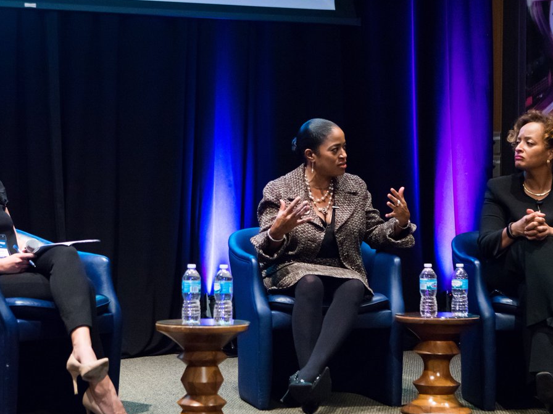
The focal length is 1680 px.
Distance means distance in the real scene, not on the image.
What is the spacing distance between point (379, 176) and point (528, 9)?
51.2 inches

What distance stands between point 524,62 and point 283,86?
1440mm

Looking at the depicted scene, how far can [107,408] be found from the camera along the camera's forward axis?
17.9 ft

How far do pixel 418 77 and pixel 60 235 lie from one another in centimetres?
256

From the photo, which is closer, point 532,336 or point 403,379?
point 532,336

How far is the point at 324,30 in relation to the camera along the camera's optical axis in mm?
9448

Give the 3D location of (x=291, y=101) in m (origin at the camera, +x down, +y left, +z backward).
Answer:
(-0.59, -0.08, -9.44)

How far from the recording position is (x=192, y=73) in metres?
9.01

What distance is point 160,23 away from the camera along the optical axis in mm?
8883

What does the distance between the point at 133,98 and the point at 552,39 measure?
2499 millimetres

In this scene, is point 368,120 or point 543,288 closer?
point 543,288

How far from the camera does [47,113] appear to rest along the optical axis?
8483mm

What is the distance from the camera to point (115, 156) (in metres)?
8.73

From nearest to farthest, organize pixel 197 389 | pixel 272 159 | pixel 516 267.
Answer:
pixel 197 389 < pixel 516 267 < pixel 272 159

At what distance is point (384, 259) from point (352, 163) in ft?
9.41

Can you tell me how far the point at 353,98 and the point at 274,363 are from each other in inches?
121

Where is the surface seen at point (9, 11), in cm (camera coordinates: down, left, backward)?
(-98, 133, -837)

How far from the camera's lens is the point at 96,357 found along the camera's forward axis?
546cm

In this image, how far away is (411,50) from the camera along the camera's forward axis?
9.67m

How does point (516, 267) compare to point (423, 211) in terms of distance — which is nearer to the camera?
point (516, 267)

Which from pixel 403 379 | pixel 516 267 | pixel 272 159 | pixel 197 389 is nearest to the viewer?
pixel 197 389

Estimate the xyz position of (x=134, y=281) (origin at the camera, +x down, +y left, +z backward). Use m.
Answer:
(0.39, 0.75, -8.87)

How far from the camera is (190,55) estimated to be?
9.01 meters
